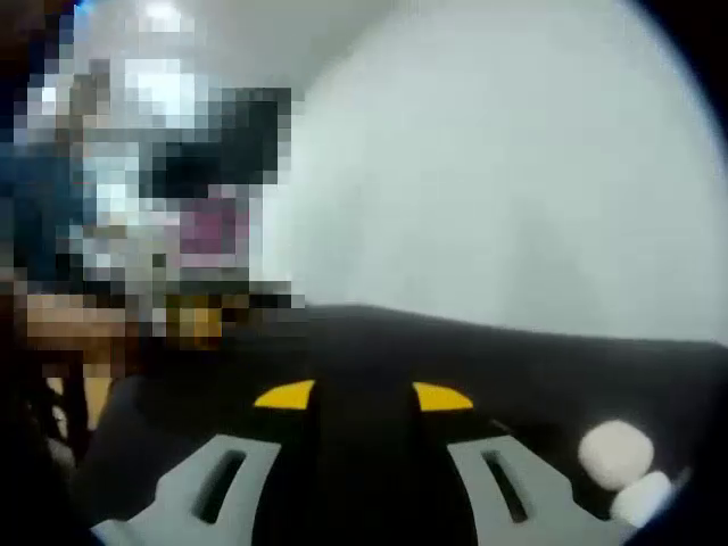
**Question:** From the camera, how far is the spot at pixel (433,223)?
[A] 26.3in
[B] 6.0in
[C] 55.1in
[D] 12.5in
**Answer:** A

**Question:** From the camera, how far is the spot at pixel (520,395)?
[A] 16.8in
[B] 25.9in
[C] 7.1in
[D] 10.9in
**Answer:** C

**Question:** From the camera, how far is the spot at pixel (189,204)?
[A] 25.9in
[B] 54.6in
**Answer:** A

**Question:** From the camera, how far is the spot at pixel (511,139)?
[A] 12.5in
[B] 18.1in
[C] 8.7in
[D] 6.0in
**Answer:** B

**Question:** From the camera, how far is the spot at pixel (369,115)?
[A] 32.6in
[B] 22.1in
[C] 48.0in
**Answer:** A

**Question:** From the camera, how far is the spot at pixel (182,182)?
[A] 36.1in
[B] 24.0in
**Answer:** B

